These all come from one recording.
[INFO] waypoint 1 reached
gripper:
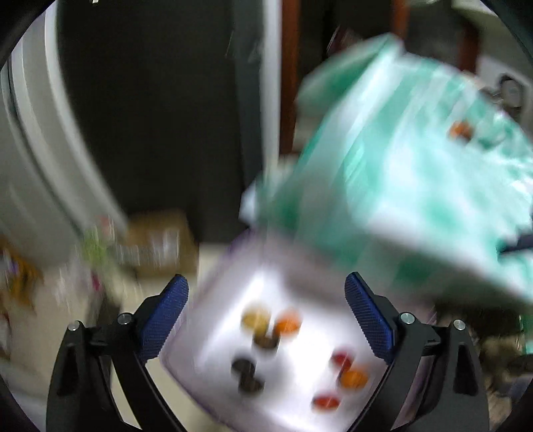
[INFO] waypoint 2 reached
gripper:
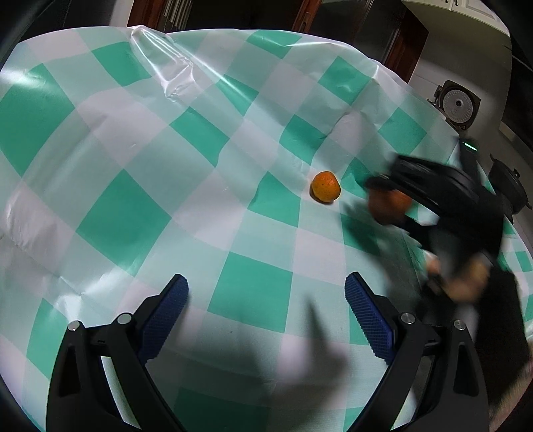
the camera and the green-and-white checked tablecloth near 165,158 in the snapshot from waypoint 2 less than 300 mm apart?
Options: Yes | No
Yes
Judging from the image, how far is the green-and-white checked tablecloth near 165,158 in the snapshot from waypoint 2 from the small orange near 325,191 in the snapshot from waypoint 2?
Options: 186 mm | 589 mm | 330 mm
186 mm
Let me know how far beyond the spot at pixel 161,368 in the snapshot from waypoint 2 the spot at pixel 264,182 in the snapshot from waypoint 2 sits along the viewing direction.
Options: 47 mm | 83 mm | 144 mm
144 mm
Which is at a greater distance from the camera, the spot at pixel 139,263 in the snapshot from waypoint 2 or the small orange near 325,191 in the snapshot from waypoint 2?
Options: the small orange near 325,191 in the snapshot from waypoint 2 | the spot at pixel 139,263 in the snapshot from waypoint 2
the small orange near 325,191 in the snapshot from waypoint 2
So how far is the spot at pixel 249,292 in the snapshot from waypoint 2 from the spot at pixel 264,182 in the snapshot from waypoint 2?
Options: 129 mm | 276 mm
129 mm
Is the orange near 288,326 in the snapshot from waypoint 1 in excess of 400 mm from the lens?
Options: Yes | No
No
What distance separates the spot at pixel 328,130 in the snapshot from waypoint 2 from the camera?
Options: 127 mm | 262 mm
262 mm
